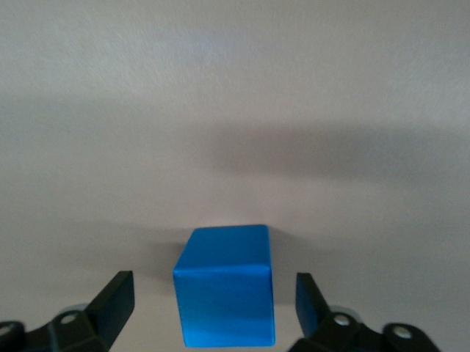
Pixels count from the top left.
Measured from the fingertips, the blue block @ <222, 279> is 0.027 meters away.
